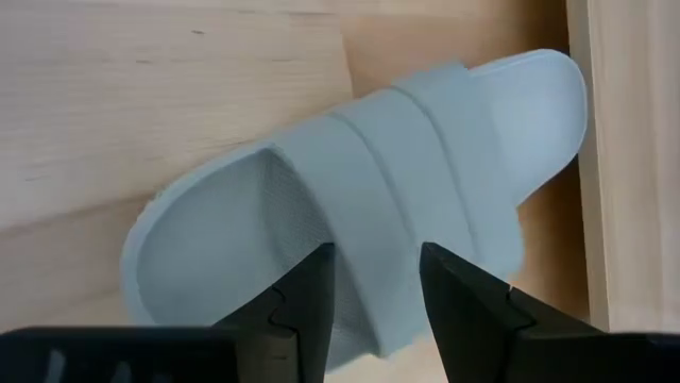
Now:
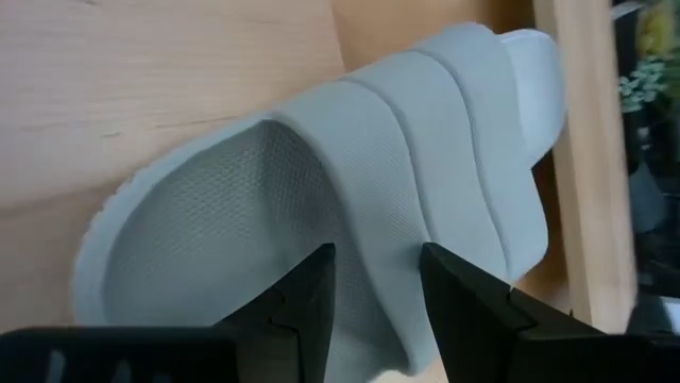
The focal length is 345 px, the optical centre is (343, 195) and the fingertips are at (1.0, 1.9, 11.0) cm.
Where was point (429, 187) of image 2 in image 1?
[409, 205]
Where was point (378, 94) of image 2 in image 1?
[359, 131]
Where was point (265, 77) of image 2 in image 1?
[276, 106]
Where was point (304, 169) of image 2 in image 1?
[297, 189]
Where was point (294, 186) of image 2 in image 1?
[290, 203]
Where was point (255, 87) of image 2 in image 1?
[267, 115]
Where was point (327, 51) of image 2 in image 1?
[337, 80]
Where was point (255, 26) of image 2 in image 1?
[270, 65]
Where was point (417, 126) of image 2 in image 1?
[392, 159]
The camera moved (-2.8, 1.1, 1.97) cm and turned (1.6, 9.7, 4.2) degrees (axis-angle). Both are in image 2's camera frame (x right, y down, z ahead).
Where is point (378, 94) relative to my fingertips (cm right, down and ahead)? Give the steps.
Same point in image 1: (359, 131)
Lens distortion: small
With the camera's turn undone = (359, 131) rotated by (-1.6, -9.7, -4.2) degrees = (296, 142)
Disparity in x = 296 - 378 = -82 px
Pixels from centre = 296 - 343 = -47 px
Depth = (focal length · move right - pixels from centre · move ahead) / disparity = (345 · (-2.8) - (-47) · 1.97) / (-82) = (-966 - (-92.59)) / (-82) = -873.41 / (-82) = 10.7 cm
Right of the camera = (x - centre x) · depth / focal length = (378 - 343) · 10.7 / 345 = 1.1 cm
Down from the camera = (y - centre y) · depth / focal length = (94 - 195) · 10.7 / 345 = -3.1 cm
From the fingertips = (right, down, depth) - fingertips = (1.1, -3.1, 10.7) - (1.0, 1.9, 11.0) = (0.1, -5.0, -0.3) cm
Between the fingers? no
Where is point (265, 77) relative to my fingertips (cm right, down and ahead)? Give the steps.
Same point in image 1: (276, 106)
Lens distortion: small
With the camera's turn undone = (276, 106) rotated by (-1.6, -9.7, -4.2) degrees = (207, 120)
Disparity in x = 207 - 265 = -58 px
Pixels from centre = 207 - 343 = -136 px
Depth = (focal length · move right - pixels from centre · move ahead) / disparity = (345 · (-2.8) - (-136) · 1.97) / (-58) = (-966 - (-267.92)) / (-58) = -698.08 / (-58) = 12.0 cm
Right of the camera = (x - centre x) · depth / focal length = (265 - 343) · 12.0 / 345 = -2.7 cm
Down from the camera = (y - centre y) · depth / focal length = (77 - 195) · 12.0 / 345 = -4.1 cm
From the fingertips = (right, down, depth) - fingertips = (-2.7, -4.1, 12.0) - (1.0, 1.9, 11.0) = (-3.7, -6.0, 1.0) cm
Between the fingers? no
